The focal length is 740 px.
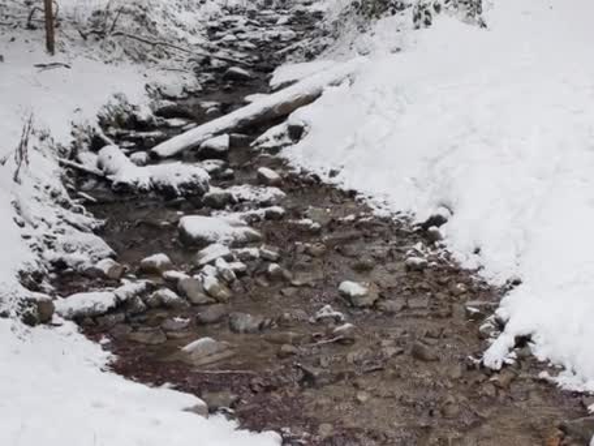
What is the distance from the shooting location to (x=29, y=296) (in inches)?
271

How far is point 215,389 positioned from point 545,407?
2.67m

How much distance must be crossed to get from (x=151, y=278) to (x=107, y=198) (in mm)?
2447

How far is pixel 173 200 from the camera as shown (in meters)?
10.0

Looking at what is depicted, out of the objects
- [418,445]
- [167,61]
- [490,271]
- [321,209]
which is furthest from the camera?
[167,61]

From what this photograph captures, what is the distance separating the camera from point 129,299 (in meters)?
7.46

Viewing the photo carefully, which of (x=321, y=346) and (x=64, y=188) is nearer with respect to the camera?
(x=321, y=346)

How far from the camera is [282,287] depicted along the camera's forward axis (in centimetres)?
794

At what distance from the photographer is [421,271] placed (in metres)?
8.11

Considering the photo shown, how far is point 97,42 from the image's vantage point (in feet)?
47.1

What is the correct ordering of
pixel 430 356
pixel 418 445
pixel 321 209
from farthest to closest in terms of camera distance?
pixel 321 209 → pixel 430 356 → pixel 418 445

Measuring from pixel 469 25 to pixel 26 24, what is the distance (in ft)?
26.5

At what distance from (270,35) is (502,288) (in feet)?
39.4

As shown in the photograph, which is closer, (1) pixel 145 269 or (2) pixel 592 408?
(2) pixel 592 408

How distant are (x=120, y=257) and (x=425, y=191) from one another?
3902 mm

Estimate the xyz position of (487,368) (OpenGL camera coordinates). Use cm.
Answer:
(166, -126, -641)

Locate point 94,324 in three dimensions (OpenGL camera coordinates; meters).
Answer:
(-1.95, -0.97, -7.05)

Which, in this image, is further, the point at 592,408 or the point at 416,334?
the point at 416,334

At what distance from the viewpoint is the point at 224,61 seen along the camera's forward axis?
15911 mm

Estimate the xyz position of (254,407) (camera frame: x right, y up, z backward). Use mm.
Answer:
(-338, -1473, -5873)

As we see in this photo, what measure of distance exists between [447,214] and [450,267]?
966 millimetres

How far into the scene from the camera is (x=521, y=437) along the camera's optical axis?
5583 millimetres

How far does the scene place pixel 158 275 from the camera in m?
8.09
